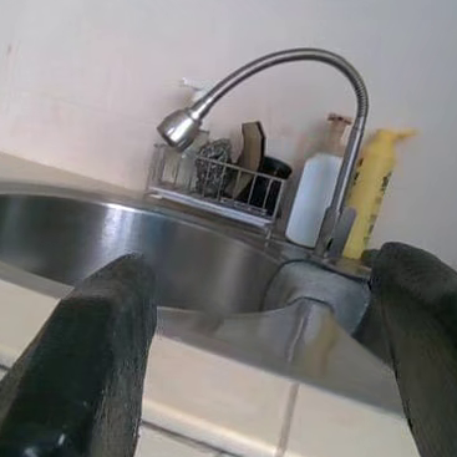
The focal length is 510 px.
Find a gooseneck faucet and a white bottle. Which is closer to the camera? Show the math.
Gooseneck faucet: pixel (178, 130), depth: about 55.4 cm
White bottle: pixel (319, 176), depth: about 70.4 cm
Depths: 55.4 < 70.4
Answer: gooseneck faucet
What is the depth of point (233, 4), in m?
0.781
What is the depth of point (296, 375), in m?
0.277
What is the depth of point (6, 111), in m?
0.887
